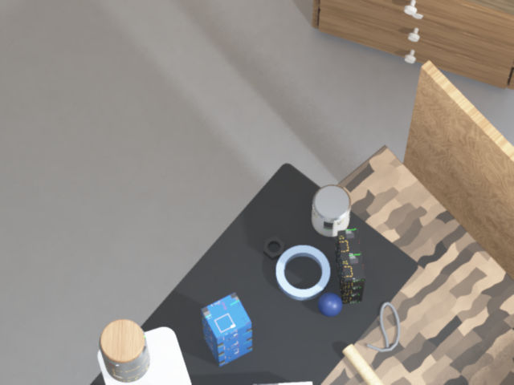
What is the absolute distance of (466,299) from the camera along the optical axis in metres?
3.985

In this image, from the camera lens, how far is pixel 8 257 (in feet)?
15.984

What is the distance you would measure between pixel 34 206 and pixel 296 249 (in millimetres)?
1107

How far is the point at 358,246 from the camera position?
3.853m

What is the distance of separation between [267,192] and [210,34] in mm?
1079

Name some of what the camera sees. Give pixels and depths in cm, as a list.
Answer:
- box (226, 329): 375.3 cm

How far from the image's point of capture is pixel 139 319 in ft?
15.815

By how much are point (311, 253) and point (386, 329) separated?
0.209 metres

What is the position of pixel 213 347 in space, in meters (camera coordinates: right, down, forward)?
(-0.083, 0.296, 3.885)

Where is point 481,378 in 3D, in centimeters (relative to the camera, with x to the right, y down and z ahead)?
(43.3, 36.0, 393.4)

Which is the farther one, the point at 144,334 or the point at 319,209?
the point at 319,209

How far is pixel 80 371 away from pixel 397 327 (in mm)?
1081

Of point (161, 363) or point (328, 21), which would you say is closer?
point (161, 363)

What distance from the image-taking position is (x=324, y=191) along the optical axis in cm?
394.2

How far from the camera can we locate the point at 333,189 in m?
3.943

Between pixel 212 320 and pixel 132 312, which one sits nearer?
pixel 212 320

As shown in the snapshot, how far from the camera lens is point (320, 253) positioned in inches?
157.15

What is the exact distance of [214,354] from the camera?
12.866ft
